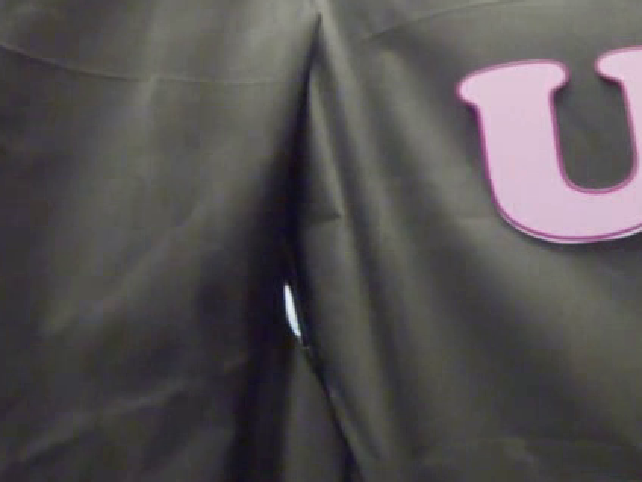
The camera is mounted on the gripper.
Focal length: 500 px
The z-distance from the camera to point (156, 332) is 45.4 centimeters.
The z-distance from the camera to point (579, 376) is 58.2 centimeters.
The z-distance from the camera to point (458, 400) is 66.6 centimeters.
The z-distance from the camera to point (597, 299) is 57.9 centimeters.
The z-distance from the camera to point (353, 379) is 66.5 centimeters.
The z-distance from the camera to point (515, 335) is 63.1 centimeters.
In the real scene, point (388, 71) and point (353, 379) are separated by 52.4 centimeters, point to point.
